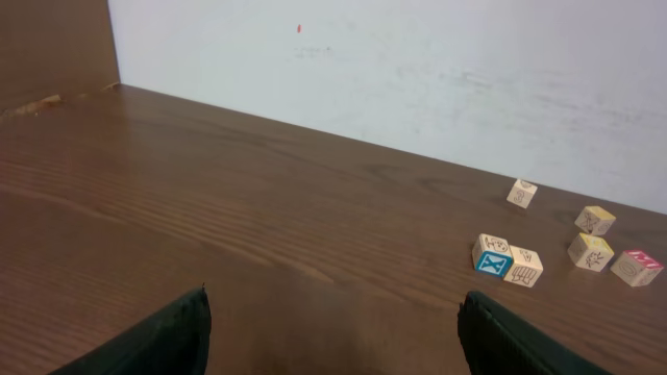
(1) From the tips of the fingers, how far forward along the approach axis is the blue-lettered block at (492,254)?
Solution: 21.8 centimetres
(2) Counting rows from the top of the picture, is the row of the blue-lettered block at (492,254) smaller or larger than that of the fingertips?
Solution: smaller
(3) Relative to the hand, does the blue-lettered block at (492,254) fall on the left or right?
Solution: right
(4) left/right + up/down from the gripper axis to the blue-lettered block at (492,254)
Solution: 16.6 centimetres right; 14.8 centimetres down
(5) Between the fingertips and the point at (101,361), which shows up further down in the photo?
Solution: the point at (101,361)
